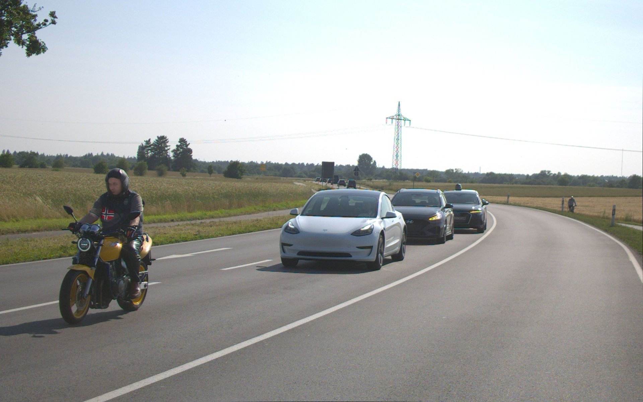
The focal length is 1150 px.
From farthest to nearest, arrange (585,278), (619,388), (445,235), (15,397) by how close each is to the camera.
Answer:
1. (445,235)
2. (585,278)
3. (619,388)
4. (15,397)

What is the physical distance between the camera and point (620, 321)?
538 inches

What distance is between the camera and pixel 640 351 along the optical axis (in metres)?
11.2

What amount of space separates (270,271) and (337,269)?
53.3 inches

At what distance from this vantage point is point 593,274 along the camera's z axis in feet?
69.2

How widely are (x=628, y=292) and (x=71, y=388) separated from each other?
36.9ft

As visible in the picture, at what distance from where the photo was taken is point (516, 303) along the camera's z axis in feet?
50.7

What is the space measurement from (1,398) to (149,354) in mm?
2216

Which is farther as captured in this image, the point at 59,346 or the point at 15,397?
the point at 59,346

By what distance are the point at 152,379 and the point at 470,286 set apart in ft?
31.4

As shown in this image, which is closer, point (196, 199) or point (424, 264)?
point (424, 264)

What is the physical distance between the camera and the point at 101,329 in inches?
460

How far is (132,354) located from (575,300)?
8032 millimetres

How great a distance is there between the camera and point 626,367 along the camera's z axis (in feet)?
33.5

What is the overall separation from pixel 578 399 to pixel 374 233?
12241 mm

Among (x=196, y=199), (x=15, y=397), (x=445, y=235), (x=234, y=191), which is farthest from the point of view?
(x=234, y=191)

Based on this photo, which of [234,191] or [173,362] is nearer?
[173,362]

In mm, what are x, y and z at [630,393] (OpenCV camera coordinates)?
(2386, 1498, 8803)

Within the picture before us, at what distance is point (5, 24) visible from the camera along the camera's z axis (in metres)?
30.7

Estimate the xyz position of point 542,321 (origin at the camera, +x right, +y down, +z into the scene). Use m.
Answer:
(2.59, 1.44, 13.33)

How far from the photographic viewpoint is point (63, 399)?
7.90 m

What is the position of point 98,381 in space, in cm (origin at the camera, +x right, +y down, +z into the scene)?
(-166, 138, 863)

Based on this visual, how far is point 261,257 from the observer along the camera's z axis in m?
23.4
